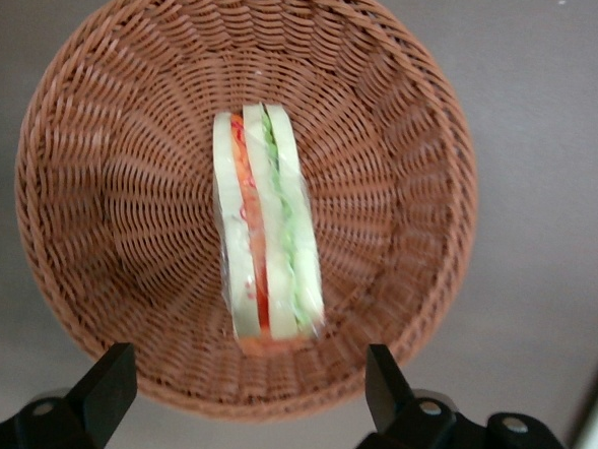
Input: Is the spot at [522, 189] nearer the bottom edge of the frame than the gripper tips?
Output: No.
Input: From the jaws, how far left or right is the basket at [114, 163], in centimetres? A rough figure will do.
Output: 11 centimetres left.
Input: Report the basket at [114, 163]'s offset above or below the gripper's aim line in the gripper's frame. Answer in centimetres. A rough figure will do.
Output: 8 centimetres up.
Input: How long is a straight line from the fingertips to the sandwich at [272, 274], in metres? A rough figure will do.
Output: 0.04 metres.
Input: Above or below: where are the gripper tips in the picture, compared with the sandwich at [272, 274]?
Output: Below.
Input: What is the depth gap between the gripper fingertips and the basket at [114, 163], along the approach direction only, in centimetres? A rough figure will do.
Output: 14 centimetres.
